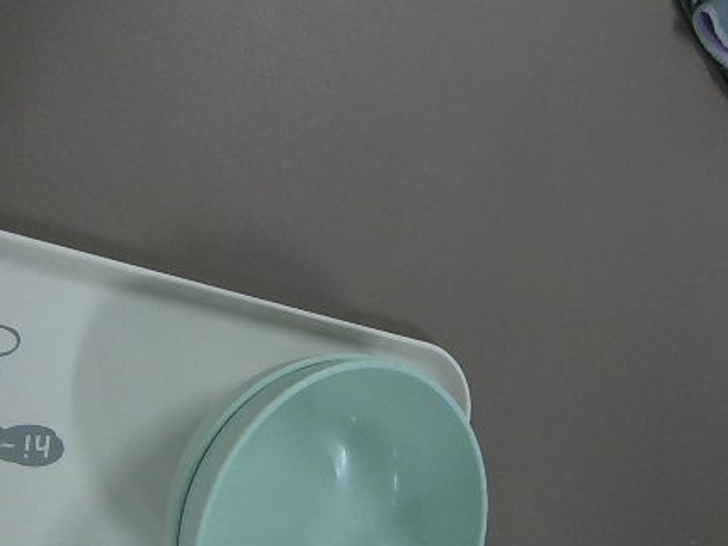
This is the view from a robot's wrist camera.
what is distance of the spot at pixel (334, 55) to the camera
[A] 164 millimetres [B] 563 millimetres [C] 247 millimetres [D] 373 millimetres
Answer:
[D]
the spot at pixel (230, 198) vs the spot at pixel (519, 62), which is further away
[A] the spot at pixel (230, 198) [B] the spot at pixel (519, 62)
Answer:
[B]
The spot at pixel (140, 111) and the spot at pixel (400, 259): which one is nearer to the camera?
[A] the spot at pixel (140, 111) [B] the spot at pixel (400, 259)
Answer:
[A]
